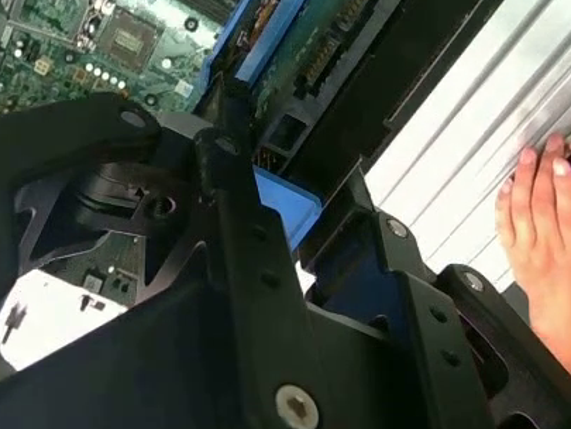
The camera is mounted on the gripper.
Point (277,162) — depth?

about 13.3 cm

What distance is point (113,261) from the camera at?

about 41.7 cm

Identify whichever of point (306,246) and point (296,394) lies farther from the camera.

point (306,246)

Is point (316,89) more in the foreground than point (535,194)?

yes

